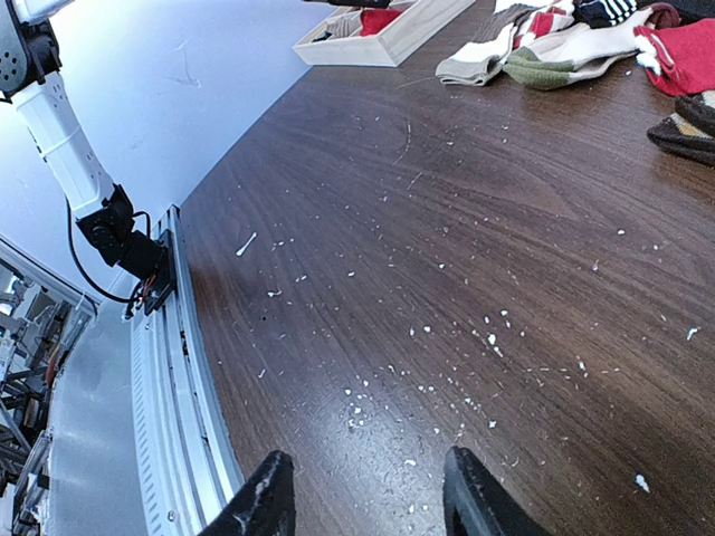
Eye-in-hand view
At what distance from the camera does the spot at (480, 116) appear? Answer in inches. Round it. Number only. 11
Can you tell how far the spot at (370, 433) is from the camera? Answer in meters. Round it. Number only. 0.19
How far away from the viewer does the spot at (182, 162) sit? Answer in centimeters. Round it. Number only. 66
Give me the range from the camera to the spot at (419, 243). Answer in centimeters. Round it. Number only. 25
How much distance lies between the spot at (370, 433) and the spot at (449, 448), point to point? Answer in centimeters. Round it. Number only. 5
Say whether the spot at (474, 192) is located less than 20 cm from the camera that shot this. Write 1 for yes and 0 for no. 0
